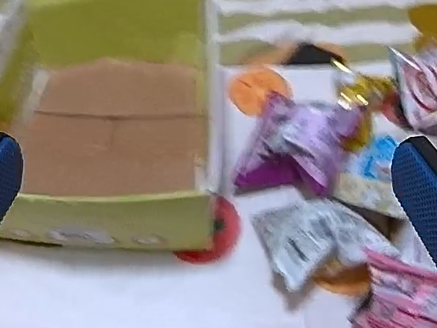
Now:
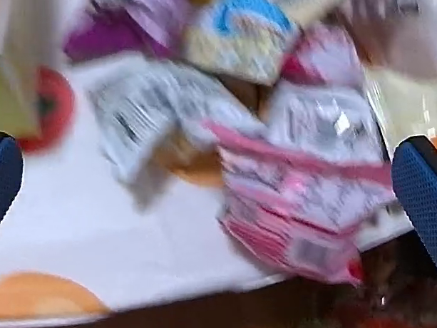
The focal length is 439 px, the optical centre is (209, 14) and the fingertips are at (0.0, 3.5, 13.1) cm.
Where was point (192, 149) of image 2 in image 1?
[341, 267]
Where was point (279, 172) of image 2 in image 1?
[412, 284]
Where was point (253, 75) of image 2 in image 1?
[390, 211]
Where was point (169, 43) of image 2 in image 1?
[326, 184]
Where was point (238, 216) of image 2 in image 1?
[378, 314]
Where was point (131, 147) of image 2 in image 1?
[301, 265]
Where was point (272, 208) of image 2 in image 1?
[405, 309]
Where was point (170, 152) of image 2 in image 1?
[322, 269]
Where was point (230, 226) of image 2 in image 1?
[368, 322]
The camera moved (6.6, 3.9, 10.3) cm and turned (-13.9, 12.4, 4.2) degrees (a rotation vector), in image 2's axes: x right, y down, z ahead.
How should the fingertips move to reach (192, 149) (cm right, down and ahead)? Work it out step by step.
Match in image 1: (341, 267)
Lens distortion: too large to triangulate
Depth by eye: about 31.7 cm
Right of the camera: about -1.3 cm
Down from the camera: about 10.1 cm
Offset = (right, down, depth) - fingertips = (-1.3, 10.1, 31.7) - (0.0, 3.5, 13.1) = (-1.3, 6.6, 18.6) cm
Is that point where the fingertips would close? no
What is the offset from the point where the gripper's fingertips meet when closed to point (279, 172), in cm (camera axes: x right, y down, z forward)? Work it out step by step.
Match in image 1: (412, 284)
Lens distortion: too large to triangulate
Depth by eye: about 26.2 cm
Right of the camera: about 4.4 cm
Down from the camera: about 10.0 cm
Offset = (right, down, depth) - fingertips = (4.4, 10.0, 26.2) - (0.0, 3.5, 13.1) = (4.4, 6.5, 13.1) cm
Is that point where the fingertips would close? no
